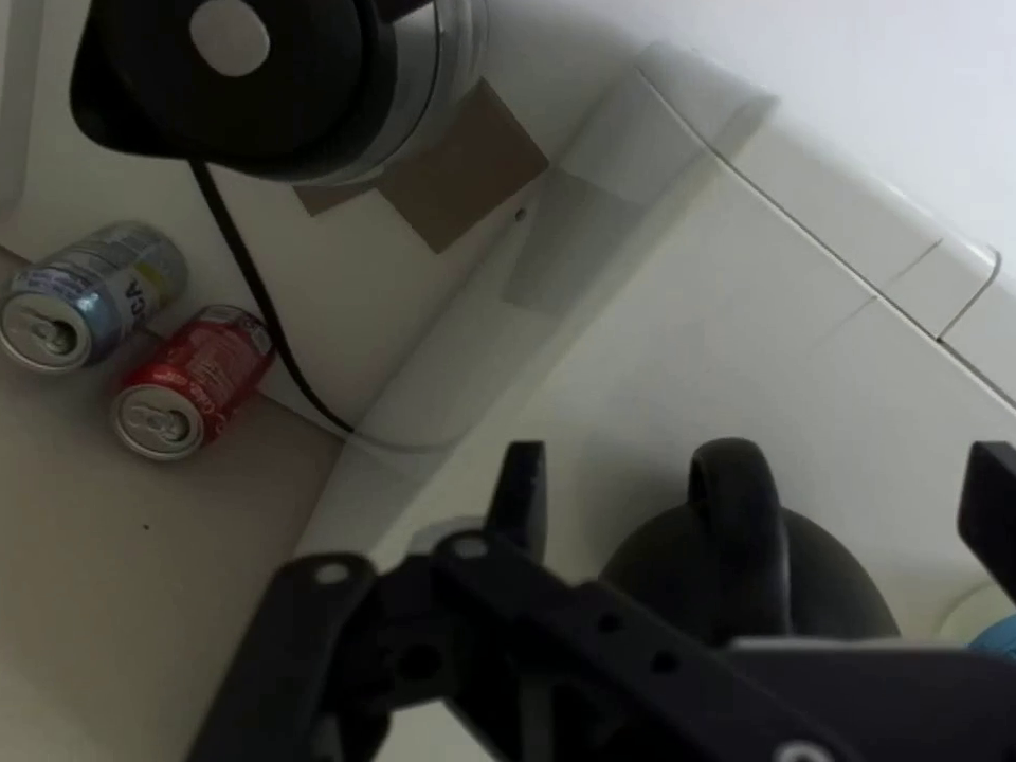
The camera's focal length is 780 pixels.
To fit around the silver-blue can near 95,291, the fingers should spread 0.068 metres.
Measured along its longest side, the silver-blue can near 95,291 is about 0.125 metres.
